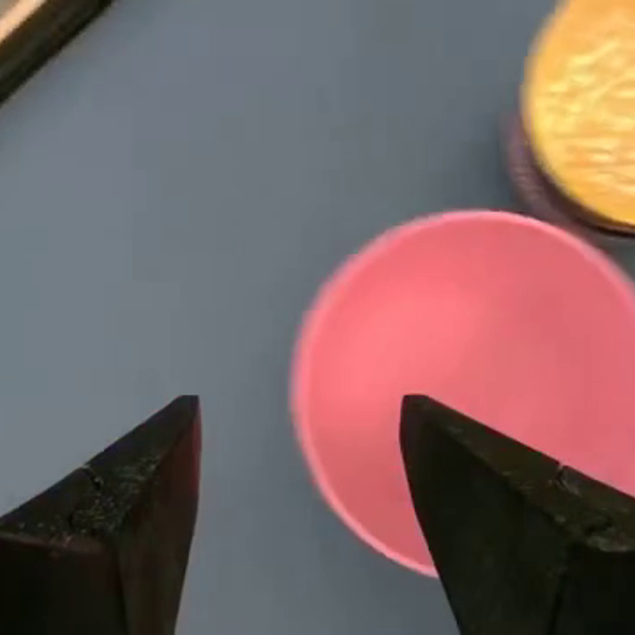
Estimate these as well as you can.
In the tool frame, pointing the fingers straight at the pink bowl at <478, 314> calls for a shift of 10.0 centimeters to the right and 3.5 centimeters down.
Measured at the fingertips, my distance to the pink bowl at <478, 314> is 19.7 centimeters.
